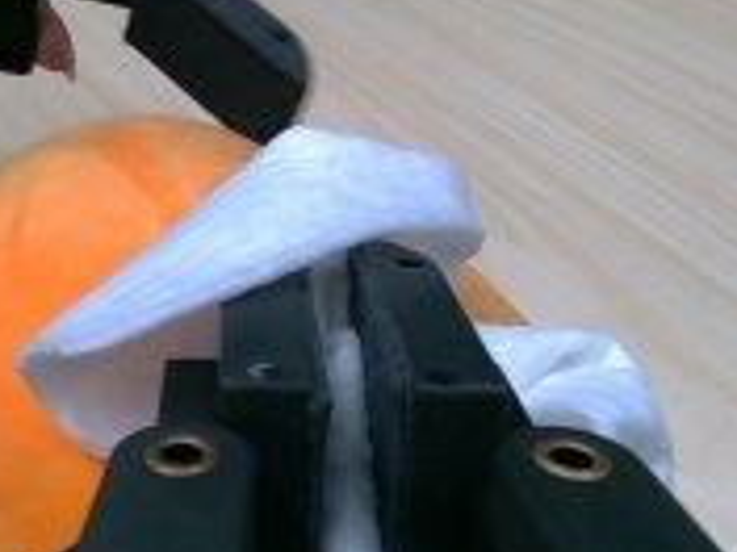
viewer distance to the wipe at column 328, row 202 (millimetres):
103
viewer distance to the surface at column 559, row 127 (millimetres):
334
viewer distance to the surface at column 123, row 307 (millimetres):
93
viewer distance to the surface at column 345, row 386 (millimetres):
97
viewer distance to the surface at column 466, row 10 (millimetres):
396
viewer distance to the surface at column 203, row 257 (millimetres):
95
